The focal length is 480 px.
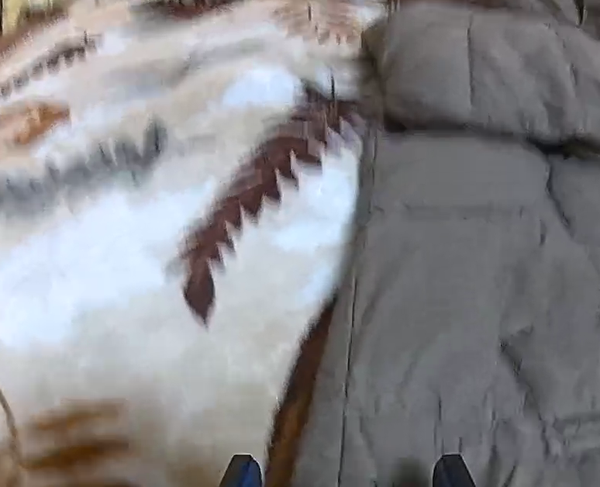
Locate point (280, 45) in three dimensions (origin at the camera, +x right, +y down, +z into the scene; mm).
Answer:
(-23, -199, 449)

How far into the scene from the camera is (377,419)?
0.134 metres

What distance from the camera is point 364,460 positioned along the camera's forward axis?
12.5 centimetres

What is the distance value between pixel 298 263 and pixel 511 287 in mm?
95

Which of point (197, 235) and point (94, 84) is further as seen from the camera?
point (94, 84)

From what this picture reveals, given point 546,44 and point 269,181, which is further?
point 546,44

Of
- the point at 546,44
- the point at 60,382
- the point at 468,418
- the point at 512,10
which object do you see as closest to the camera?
the point at 468,418

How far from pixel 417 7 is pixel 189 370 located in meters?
0.340

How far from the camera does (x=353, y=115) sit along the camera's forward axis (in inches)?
12.85

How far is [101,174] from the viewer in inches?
10.95

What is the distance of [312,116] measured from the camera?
0.305 m

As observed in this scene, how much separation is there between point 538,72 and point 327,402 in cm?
25.3

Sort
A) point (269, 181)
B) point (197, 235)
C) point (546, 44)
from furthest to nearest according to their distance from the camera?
point (546, 44) → point (269, 181) → point (197, 235)

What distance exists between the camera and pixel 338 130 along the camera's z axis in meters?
0.301

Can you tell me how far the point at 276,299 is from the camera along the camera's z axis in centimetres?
20.3

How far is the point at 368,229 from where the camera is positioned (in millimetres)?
200

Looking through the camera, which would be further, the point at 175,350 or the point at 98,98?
the point at 98,98

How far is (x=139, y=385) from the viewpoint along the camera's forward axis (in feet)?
0.564

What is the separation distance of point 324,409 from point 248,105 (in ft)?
0.702

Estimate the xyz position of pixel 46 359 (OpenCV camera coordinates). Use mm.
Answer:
(-111, 44, 181)

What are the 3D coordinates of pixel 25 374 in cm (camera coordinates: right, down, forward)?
(-11.9, 4.9, 17.5)

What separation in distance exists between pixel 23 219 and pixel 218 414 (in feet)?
0.589

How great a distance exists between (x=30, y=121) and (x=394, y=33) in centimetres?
29.7
